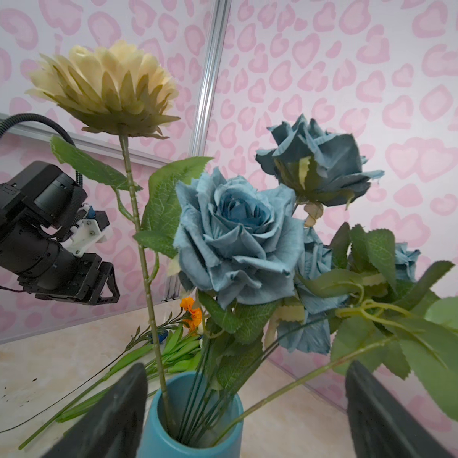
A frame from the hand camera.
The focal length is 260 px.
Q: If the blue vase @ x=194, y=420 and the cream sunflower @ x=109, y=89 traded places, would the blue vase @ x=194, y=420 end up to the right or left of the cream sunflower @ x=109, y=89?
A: Left.
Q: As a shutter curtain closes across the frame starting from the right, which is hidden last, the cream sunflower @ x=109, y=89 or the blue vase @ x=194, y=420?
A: The cream sunflower.
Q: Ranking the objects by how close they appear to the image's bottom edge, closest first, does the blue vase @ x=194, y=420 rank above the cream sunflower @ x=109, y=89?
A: Yes.
